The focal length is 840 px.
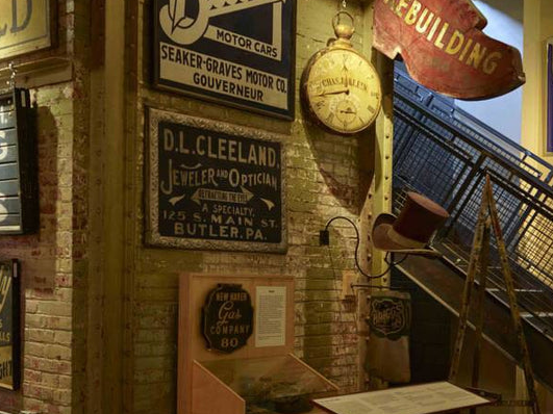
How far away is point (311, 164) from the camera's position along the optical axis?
6549 millimetres

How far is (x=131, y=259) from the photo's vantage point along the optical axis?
17.1 ft

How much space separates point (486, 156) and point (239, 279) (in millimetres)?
2792

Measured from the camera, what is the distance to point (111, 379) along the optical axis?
16.8 feet

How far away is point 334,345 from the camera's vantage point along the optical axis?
6.70 metres

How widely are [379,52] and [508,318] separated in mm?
2485

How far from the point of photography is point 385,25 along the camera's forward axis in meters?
6.73

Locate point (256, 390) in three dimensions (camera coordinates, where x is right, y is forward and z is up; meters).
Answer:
(-0.14, 5.79, -1.28)

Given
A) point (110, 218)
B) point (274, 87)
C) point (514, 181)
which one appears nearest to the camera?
point (110, 218)

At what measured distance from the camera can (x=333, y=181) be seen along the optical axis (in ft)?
22.1

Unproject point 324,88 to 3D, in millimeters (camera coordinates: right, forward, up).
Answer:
(366, 6429, 901)

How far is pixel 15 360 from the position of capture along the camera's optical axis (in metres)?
5.43

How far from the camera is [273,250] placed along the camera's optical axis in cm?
614

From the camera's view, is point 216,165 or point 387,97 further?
point 387,97

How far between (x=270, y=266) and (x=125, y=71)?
181cm

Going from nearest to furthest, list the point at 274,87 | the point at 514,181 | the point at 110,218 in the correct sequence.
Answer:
the point at 110,218, the point at 274,87, the point at 514,181

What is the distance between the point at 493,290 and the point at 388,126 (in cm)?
167

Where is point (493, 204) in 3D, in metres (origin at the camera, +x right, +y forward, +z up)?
(1.67, 6.45, 0.02)

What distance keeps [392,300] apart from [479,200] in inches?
110

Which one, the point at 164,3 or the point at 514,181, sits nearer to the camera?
the point at 164,3

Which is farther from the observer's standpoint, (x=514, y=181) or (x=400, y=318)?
(x=514, y=181)

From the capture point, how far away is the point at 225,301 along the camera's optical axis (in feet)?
18.3

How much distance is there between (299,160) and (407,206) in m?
0.90
